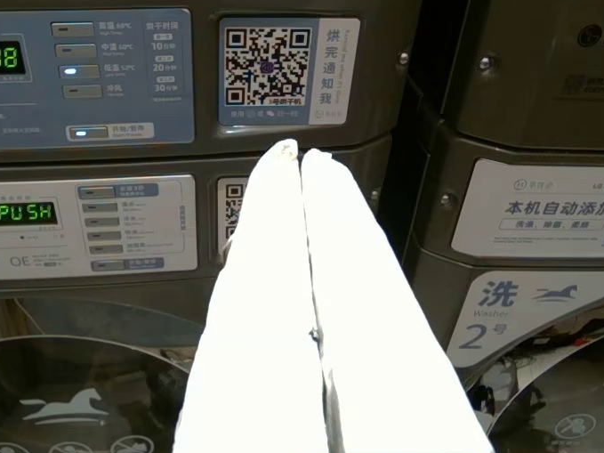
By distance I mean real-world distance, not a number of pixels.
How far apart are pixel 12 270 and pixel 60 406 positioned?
0.23 meters

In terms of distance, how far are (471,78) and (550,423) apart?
517 millimetres

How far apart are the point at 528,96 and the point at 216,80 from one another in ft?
0.79

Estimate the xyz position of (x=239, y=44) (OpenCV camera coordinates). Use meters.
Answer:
(-0.044, -0.126, 0.399)

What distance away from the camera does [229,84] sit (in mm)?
417

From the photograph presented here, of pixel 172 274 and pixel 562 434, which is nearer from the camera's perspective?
pixel 172 274

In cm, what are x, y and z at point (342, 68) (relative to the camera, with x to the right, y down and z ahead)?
(2.9, -11.5, 42.8)

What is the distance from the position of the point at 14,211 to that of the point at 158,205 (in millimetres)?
114

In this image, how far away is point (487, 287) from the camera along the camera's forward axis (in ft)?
1.96

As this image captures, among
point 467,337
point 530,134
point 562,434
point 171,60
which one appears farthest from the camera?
point 562,434

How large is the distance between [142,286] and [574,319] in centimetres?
45.5

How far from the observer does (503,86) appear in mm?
466

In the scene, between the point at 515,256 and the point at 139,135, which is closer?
the point at 139,135

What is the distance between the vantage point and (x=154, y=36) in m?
0.38

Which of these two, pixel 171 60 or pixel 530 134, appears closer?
pixel 171 60

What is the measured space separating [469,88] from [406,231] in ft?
0.58

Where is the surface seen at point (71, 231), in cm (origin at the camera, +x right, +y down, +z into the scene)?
(-19.0, 0.4, 46.5)

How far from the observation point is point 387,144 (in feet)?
1.64

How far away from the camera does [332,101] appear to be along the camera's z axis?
0.44 metres

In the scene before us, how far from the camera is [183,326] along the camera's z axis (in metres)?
0.58

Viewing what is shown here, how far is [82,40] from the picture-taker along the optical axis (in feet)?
1.21

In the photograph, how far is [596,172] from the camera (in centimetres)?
51.7

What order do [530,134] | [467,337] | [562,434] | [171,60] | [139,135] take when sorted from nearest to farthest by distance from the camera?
[171,60], [139,135], [530,134], [467,337], [562,434]
